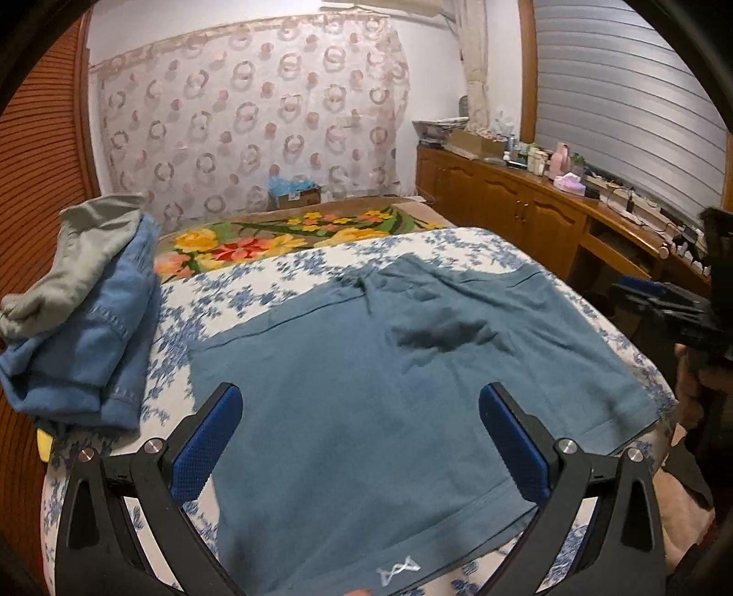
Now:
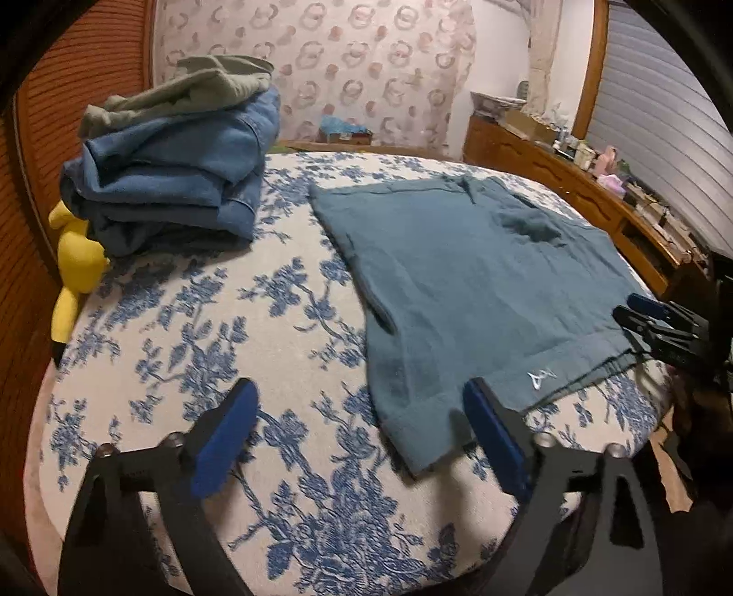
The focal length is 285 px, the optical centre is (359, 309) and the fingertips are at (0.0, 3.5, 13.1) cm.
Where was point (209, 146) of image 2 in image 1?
[72, 358]
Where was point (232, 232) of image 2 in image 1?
[117, 427]
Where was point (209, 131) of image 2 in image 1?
[69, 341]
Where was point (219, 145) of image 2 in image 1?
[78, 356]
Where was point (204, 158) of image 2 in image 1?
[71, 373]
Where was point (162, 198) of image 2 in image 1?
[57, 411]
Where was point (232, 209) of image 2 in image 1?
[111, 407]
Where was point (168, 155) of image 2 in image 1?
[49, 371]
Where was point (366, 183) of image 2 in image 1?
[250, 316]
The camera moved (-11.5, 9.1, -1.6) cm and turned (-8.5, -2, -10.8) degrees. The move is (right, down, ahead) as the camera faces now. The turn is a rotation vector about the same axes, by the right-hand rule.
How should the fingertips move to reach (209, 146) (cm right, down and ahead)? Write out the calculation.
In image 1: (72, 358)
Lens distortion: too large to triangulate
Depth by eye ≈ 15.6 cm
Right of the camera ≈ -10.6 cm
Down from the camera ≈ -11.5 cm
Offset = (right, down, depth) - fingertips = (-10.6, -11.5, 15.6) - (0.0, 3.5, 13.1) = (-10.6, -15.0, 2.5) cm
Between the fingers? no
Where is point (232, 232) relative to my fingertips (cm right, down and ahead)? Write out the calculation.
In image 1: (117, 427)
Lens distortion: too large to triangulate
Depth by eye ≈ 19.1 cm
Right of the camera ≈ -9.5 cm
Down from the camera ≈ -5.7 cm
Offset = (right, down, depth) - fingertips = (-9.5, -5.7, 19.1) - (0.0, 3.5, 13.1) = (-9.5, -9.2, 6.0) cm
Between the fingers? no
